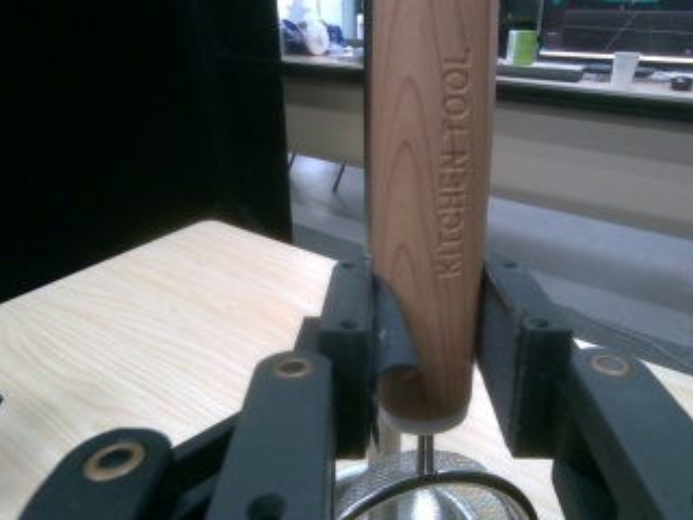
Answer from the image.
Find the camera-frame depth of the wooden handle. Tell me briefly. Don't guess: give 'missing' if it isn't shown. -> Roughly 8.3 cm from the viewpoint.
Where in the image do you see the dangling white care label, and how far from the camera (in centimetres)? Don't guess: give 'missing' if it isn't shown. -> missing
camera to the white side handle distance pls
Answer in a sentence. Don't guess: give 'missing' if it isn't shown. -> missing
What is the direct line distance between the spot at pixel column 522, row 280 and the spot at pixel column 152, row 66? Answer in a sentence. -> I get 143.5 cm.
